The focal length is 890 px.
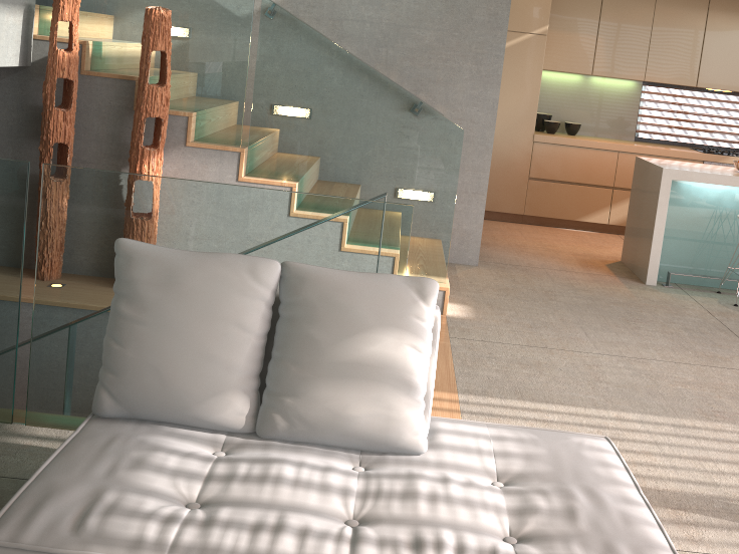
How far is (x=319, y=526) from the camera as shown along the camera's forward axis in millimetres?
2159

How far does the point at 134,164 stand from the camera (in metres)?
5.03

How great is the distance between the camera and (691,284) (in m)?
6.87

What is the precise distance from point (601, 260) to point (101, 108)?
4.26m

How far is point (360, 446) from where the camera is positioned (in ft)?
8.45

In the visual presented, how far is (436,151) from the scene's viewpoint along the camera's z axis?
522 cm

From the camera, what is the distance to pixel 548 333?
17.1 feet

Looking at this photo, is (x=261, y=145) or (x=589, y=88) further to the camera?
(x=589, y=88)

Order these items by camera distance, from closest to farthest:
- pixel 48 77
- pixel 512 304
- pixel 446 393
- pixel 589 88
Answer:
pixel 446 393 < pixel 48 77 < pixel 512 304 < pixel 589 88

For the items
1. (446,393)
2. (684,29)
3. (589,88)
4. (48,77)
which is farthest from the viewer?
(589,88)

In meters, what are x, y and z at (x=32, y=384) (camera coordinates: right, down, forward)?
(-1.23, 0.39, 3.39)

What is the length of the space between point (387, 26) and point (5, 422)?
4.01 meters

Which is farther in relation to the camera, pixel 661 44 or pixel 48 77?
pixel 661 44

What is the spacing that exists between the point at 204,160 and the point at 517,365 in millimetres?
2151

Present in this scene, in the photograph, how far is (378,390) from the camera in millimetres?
2530

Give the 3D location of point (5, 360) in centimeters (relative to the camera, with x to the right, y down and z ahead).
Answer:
(-133, 30, 337)

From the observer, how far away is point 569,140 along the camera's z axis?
27.8 ft

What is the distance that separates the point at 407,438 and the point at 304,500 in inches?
15.8

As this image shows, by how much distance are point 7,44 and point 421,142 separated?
7.73ft

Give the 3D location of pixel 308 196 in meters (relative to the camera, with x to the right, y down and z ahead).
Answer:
(-0.22, -0.29, 3.17)

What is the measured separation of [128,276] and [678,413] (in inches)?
108

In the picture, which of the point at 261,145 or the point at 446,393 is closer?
the point at 446,393

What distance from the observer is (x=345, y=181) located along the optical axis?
529 centimetres
